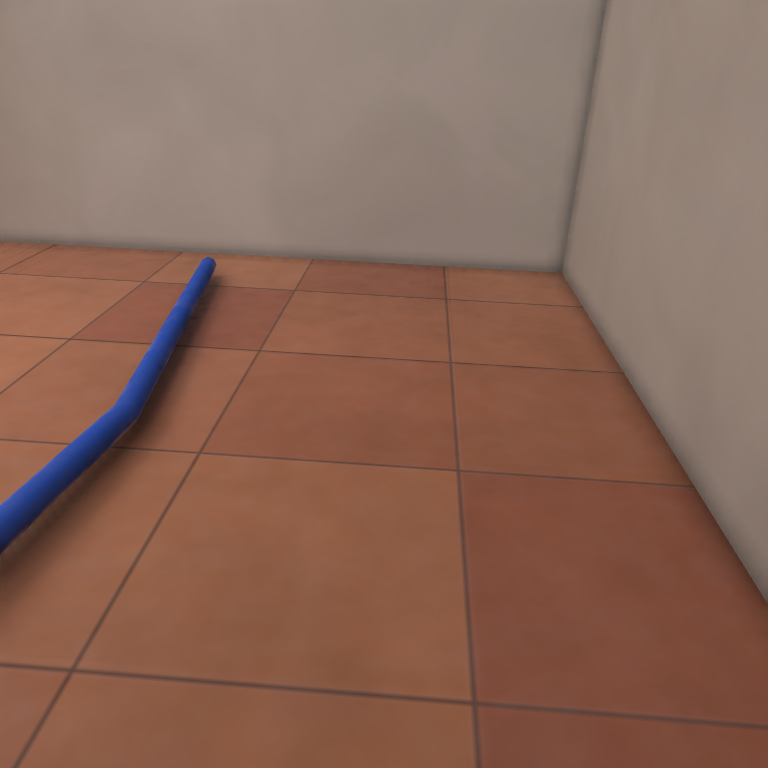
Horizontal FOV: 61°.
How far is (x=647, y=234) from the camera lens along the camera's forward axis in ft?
3.498

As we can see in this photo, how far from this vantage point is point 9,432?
886 millimetres

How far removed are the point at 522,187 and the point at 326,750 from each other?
4.523 feet

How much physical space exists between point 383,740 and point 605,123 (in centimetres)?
126.3

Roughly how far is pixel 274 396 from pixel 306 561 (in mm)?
376

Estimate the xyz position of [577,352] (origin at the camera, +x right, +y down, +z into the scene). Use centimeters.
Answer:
(35.8, -5.8, 121.2)

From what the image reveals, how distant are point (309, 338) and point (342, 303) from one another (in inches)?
8.12

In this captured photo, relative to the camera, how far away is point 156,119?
61.89 inches

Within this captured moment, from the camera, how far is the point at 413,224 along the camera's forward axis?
1.644 metres

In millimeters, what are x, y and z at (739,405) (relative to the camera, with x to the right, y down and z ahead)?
(399, 24, 736)

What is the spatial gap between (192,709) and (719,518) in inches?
23.79

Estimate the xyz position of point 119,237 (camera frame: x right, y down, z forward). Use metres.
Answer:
(-0.688, -0.381, 1.707)

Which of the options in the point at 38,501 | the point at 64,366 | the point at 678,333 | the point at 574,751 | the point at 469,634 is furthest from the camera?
the point at 64,366

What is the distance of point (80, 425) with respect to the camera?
2.985ft

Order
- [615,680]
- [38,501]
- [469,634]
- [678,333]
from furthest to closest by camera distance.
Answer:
[678,333] > [38,501] > [469,634] > [615,680]

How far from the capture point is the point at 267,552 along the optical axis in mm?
694

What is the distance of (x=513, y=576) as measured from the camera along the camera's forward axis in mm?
676

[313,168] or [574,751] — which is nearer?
[574,751]

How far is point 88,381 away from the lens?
3.378ft

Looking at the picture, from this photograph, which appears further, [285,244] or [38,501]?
[285,244]

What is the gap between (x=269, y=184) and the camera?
1623 millimetres

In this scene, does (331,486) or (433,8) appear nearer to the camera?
(331,486)

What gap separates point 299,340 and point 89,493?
20.55 inches
